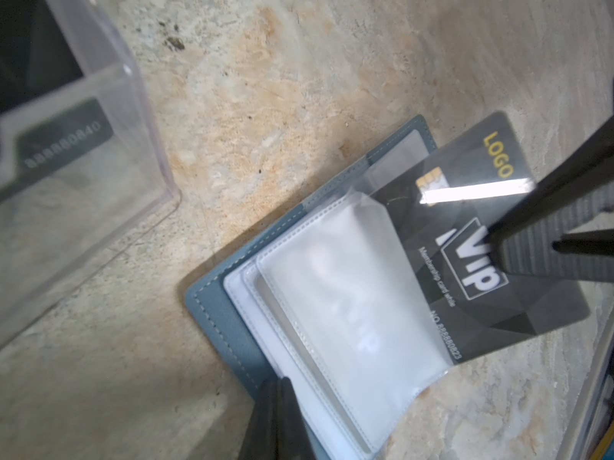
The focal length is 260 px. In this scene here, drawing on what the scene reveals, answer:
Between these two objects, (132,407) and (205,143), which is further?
(205,143)

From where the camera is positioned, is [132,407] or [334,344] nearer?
[132,407]

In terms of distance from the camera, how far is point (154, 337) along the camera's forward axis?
0.078 meters

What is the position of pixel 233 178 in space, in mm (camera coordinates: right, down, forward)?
(-30, -19, 100)

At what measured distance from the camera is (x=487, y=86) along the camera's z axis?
217 millimetres

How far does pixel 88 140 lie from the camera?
0.069 metres

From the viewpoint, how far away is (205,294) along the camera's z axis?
0.084 m

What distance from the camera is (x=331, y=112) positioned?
13.2 cm

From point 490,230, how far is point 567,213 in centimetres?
1.9

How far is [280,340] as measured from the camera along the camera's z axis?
92mm

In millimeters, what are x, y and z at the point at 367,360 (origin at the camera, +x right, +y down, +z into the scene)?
(24, 50, 107)

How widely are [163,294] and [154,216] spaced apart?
0.083 feet

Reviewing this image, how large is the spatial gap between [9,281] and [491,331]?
0.536 feet

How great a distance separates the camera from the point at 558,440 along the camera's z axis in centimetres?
21.3

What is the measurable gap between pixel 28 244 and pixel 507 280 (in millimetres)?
157

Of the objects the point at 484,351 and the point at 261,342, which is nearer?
the point at 261,342

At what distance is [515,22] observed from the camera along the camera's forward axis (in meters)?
0.255
